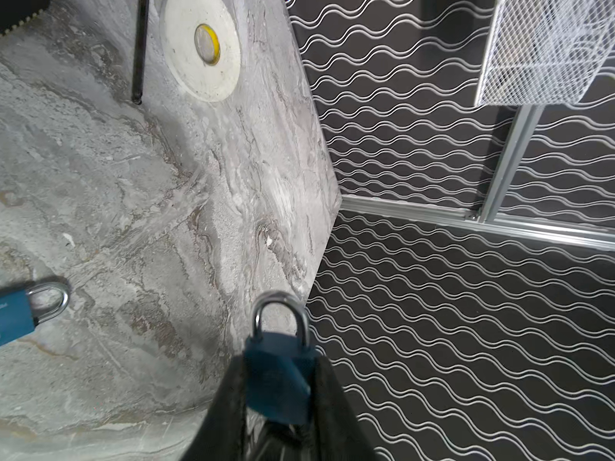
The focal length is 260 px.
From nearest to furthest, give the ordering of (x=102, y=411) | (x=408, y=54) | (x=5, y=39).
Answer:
1. (x=5, y=39)
2. (x=102, y=411)
3. (x=408, y=54)

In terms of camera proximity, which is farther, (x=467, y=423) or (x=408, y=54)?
(x=467, y=423)

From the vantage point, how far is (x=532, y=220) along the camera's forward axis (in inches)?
27.72

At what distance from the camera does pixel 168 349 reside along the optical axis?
338 millimetres

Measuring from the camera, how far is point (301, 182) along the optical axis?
1.945 ft

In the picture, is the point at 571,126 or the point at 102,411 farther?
the point at 571,126

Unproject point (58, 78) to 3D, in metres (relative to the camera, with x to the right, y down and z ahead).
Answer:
(-0.204, -0.116, 0.186)

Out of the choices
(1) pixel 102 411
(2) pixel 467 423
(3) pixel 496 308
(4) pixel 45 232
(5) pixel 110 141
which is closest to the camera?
(4) pixel 45 232

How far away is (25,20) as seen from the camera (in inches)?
5.88

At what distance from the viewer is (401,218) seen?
2.781ft

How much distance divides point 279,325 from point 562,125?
662mm

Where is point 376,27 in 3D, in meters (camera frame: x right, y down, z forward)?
(0.122, -0.343, 0.460)

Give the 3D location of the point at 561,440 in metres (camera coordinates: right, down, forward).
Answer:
(0.442, 0.344, 0.524)

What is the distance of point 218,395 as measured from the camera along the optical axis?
0.234 ft

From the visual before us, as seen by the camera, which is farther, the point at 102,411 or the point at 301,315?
the point at 102,411

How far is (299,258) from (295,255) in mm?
29

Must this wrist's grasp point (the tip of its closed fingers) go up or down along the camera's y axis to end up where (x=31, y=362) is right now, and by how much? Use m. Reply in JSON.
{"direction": "down", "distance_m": 0.063}

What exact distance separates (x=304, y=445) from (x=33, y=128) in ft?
0.892

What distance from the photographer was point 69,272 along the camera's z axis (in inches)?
8.65

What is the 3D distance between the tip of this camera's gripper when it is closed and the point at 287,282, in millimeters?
528

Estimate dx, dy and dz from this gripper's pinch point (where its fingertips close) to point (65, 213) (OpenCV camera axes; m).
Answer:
(-0.205, -0.059, 0.112)

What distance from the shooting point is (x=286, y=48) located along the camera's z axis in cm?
45.6

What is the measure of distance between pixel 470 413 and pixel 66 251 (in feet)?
2.379

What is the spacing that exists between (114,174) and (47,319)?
13.3 centimetres

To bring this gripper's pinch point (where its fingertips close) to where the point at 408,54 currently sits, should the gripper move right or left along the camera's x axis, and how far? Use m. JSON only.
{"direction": "right", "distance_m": 0.196}

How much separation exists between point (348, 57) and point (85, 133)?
485 millimetres

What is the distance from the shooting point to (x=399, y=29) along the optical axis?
45.4cm
